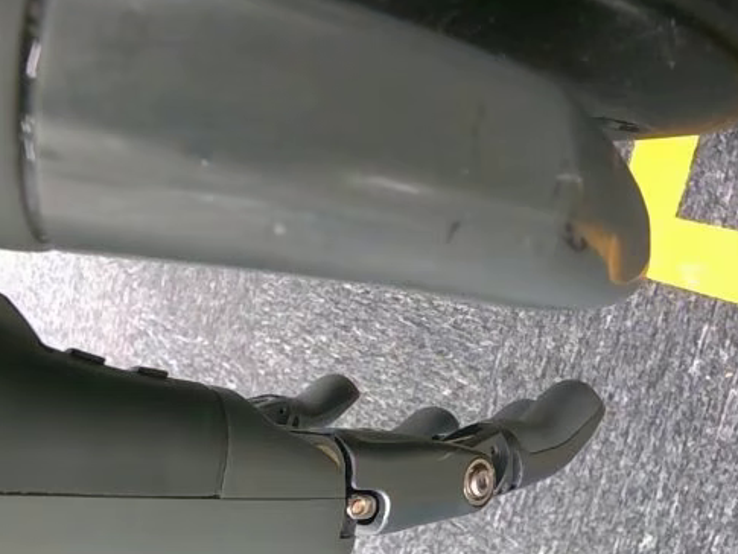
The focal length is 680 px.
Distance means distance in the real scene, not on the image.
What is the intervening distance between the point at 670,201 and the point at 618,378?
0.572ft

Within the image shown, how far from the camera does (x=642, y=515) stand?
0.603 metres

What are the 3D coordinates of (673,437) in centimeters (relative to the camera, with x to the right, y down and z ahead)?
(27.6, 14.6, 59.3)

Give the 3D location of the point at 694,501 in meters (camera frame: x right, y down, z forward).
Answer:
(0.288, 0.199, 0.575)

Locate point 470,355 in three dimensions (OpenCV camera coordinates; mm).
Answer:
(114, 87, 751)

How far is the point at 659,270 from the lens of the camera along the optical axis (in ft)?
2.042

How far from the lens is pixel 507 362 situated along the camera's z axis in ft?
2.360

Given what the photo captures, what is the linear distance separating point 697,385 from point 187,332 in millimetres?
799

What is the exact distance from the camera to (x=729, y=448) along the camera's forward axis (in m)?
0.561

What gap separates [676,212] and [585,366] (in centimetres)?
17.1

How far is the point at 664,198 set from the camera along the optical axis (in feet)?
2.062

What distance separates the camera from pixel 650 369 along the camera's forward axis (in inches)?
24.20

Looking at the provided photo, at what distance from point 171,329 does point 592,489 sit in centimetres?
76.4

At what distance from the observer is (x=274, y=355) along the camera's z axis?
0.977 meters

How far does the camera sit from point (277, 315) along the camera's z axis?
981 millimetres

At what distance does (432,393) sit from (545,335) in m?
0.158

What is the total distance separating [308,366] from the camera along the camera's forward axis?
3.037 ft
